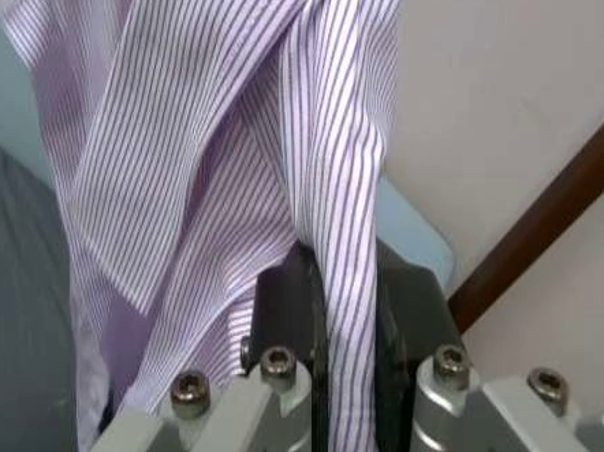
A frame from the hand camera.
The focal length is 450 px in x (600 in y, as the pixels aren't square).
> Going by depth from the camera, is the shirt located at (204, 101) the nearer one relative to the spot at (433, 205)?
Yep
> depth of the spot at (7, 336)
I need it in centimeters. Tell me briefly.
Approximately 59.8 cm.
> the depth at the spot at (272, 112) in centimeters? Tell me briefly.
Its depth is about 14.0 cm.
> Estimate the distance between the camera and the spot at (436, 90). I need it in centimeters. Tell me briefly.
67.9 cm.
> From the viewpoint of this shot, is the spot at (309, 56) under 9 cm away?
Nope
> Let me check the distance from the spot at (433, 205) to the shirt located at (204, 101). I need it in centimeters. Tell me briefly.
Roughly 67.5 cm.
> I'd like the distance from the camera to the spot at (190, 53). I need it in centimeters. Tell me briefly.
It's about 13.9 cm away.
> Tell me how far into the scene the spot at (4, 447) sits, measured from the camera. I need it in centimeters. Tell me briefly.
Depth: 52.8 cm.
